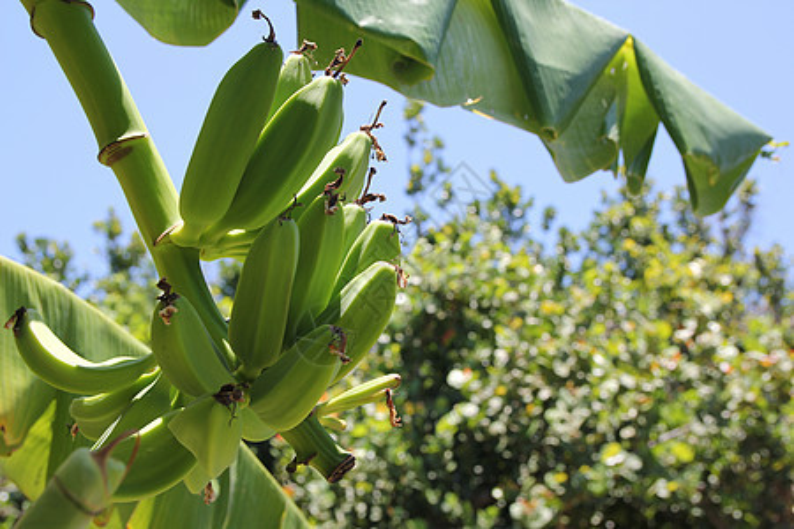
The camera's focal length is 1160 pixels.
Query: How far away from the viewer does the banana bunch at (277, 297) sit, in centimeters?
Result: Approx. 78 cm
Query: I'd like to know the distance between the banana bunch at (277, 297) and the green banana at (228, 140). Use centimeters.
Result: Approx. 11 cm
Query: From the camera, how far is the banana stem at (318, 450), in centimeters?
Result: Approx. 82 cm
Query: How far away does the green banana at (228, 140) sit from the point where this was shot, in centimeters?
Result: Approx. 77 cm
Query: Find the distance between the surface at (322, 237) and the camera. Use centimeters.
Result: Approx. 81 cm
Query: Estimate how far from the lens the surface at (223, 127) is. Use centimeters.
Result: Approx. 77 cm
